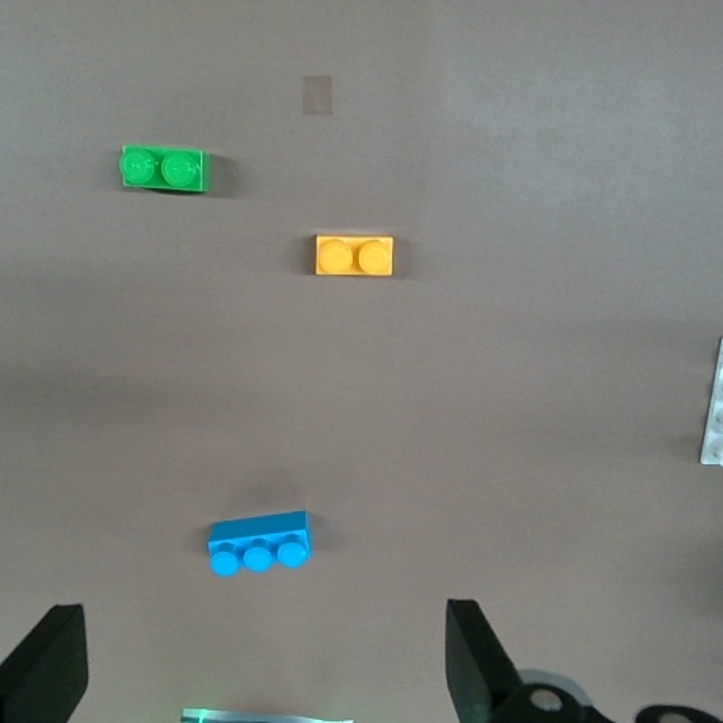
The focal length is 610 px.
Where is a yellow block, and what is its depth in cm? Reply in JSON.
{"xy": [342, 254], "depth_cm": 49.0}
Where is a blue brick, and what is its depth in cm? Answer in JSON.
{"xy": [251, 541], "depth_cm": 57.9}
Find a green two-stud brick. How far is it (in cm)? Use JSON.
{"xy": [165, 168], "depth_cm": 46.2}
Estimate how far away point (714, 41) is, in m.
0.482
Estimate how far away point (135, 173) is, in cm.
46.6
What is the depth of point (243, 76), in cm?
49.0
